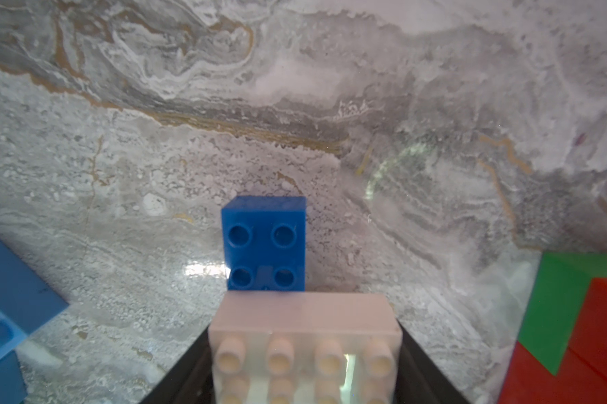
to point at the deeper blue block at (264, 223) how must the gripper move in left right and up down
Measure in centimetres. left by 1.5 cm; up by 4.2 cm
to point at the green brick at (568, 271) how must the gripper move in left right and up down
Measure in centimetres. right by 11.4 cm; up by 1.8 cm
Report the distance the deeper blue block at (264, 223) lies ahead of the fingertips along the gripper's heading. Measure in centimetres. about 1.0 cm
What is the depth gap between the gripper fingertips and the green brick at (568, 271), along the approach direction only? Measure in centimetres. about 1.4 cm
